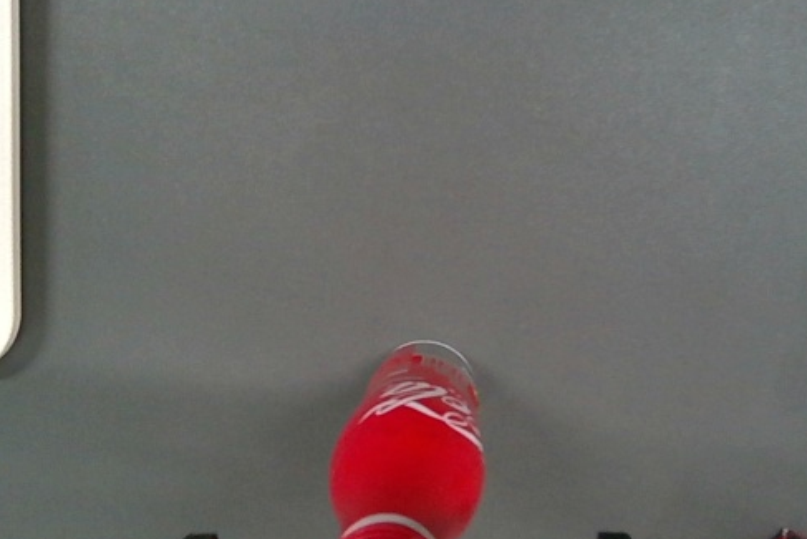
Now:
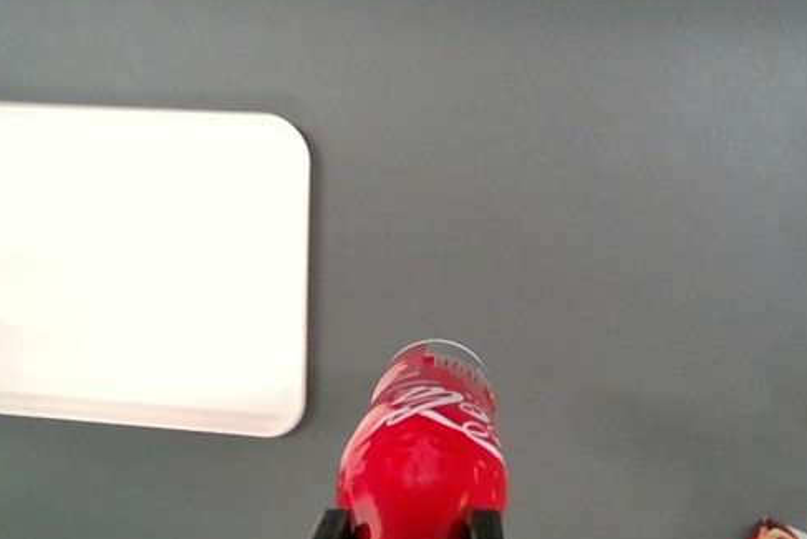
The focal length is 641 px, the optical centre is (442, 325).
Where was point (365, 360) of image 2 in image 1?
[130, 249]
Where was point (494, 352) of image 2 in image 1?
[353, 240]
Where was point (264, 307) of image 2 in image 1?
out of view
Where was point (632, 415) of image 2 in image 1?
[582, 357]
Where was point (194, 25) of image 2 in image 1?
out of view
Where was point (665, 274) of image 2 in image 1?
[646, 114]
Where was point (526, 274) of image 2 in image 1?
[409, 104]
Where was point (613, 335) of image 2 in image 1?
[556, 218]
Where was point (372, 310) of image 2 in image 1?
[141, 160]
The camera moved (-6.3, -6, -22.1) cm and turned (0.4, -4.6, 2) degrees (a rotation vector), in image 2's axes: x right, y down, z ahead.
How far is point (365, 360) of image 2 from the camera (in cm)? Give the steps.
Match in image 1: (130, 249)
Lens distortion: small
Corrected for the turn = (130, 249) rotated by (-0.4, 4.6, -2) degrees = (189, 266)
Disparity in x = 189 - 365 = -176 px
Pixels from centre = 189 - 442 = -253 px
Depth = (focal length * move right - pixels from centre * move ahead) / disparity = (641 * (-6.3) - (-253) * (-22.1)) / (-176) = (-4038.3 - 5591.3) / (-176) = -9629.6 / (-176) = 54.7 cm
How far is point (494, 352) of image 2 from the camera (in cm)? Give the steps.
Match in image 1: (353, 240)
Lens distortion: small
Corrected for the turn = (353, 240) rotated by (-0.4, 4.6, -2) degrees = (402, 247)
Disparity in y = 247 - 352 = -105 px
Pixels from centre = 247 - 325 = -78 px
Depth = (focal length * move down - pixels from centre * move ahead) / disparity = (641 * (-6) - (-78) * (-22.1)) / (-105) = (-3846 - 1723.8) / (-105) = -5569.8 / (-105) = 53.0 cm
